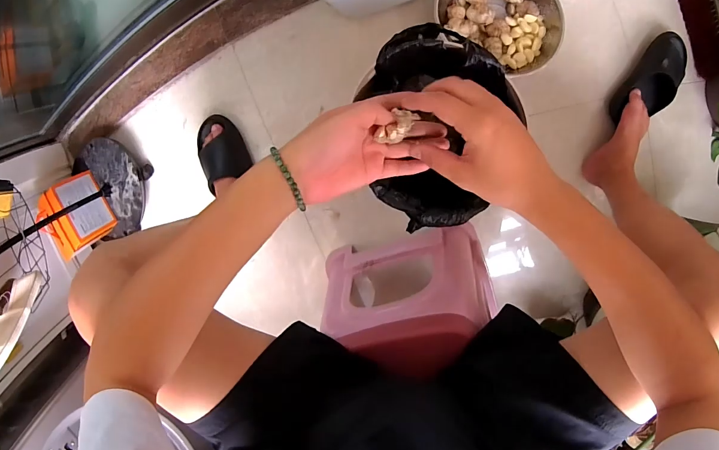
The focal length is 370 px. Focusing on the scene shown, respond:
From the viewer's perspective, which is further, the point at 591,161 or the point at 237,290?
the point at 237,290

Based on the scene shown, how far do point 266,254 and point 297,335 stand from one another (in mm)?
408

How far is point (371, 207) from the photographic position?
778mm

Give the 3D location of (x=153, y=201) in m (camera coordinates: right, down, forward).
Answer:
(-0.531, -0.074, 0.848)

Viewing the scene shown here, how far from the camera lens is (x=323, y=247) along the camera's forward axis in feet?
2.679

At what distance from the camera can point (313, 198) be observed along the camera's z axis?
0.325 meters

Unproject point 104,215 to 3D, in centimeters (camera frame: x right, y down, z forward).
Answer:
(-65.9, -4.6, 78.8)

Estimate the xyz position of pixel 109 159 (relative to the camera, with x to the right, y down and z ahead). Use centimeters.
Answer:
(-63.6, -18.5, 77.5)

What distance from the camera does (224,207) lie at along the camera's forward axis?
0.299 metres

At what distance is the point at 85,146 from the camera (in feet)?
2.539

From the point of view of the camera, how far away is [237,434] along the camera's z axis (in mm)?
354

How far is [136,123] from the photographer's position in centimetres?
77.7

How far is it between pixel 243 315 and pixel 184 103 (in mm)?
571

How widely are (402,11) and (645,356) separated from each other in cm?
68.1

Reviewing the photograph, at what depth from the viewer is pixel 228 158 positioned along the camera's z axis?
0.728m

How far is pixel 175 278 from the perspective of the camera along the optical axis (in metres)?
0.285

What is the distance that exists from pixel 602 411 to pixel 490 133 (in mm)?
309

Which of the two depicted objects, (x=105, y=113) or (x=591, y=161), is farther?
(x=105, y=113)

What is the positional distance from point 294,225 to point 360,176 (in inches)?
19.14

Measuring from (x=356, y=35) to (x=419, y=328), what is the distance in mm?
553
